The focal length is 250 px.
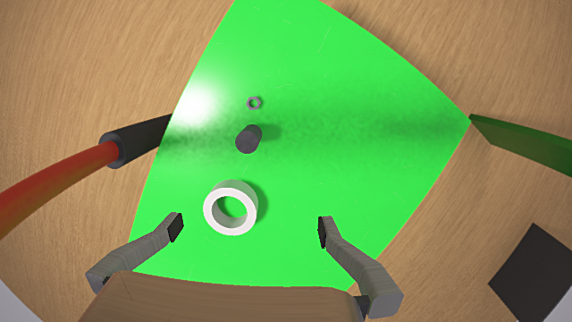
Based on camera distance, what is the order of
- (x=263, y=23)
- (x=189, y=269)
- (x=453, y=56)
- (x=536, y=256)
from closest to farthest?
(x=263, y=23), (x=189, y=269), (x=453, y=56), (x=536, y=256)

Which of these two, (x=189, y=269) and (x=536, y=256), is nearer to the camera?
(x=189, y=269)

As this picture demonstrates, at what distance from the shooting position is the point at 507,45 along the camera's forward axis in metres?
1.102

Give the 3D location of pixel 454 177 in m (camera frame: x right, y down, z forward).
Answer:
(1.081, 0.106, 1.360)

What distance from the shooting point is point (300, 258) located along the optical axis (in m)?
0.587

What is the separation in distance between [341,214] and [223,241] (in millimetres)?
287

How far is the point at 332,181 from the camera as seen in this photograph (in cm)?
53.0

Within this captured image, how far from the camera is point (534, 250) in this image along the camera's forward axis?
136.6 centimetres

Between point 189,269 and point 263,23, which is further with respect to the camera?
point 189,269

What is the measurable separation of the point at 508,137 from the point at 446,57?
57.2 cm

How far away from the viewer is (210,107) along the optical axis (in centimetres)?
48.3

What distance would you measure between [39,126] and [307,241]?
2057 millimetres

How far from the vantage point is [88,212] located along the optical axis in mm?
1416

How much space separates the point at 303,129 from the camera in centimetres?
49.8

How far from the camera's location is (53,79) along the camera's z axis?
1.137 metres

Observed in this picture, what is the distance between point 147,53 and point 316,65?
1.131 m

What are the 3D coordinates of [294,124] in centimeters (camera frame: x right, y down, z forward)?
(1.7, -7.2, 49.5)
